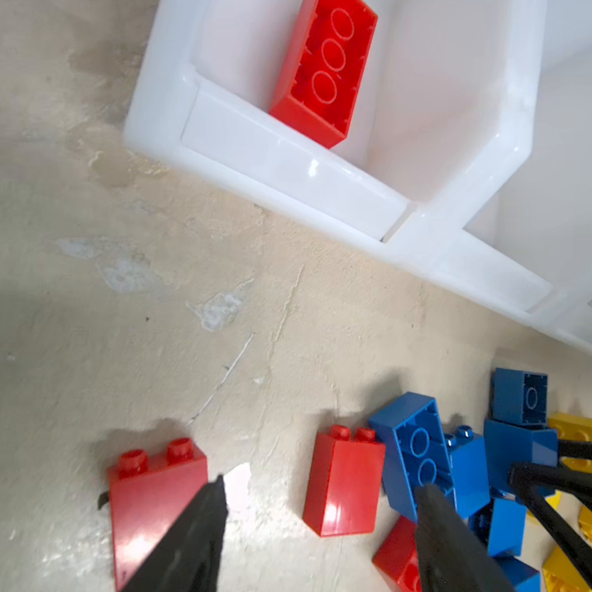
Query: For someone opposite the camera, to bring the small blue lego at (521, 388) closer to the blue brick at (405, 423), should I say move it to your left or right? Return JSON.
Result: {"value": "right"}
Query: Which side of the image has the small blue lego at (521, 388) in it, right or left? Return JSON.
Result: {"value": "right"}
